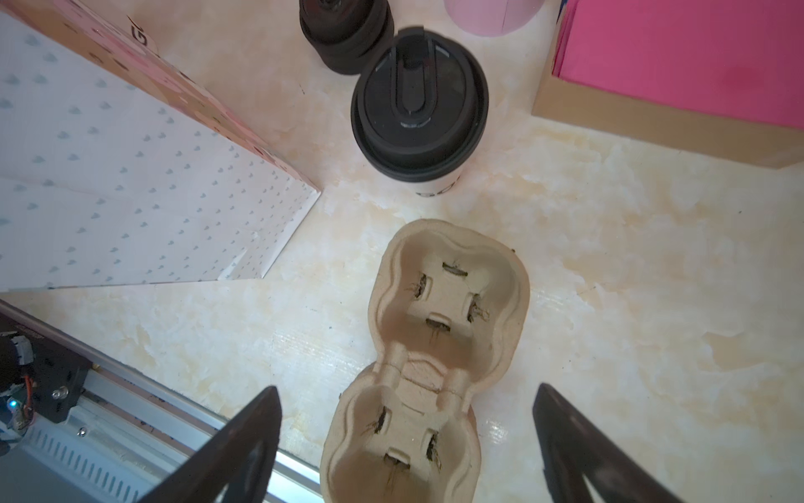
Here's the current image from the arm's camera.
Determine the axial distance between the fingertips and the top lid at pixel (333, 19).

The top lid at pixel (333, 19) is 25.7 cm ahead.

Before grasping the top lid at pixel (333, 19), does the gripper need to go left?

Yes

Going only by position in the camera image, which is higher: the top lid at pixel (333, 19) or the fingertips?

In the camera image, the top lid at pixel (333, 19) appears higher than the fingertips.

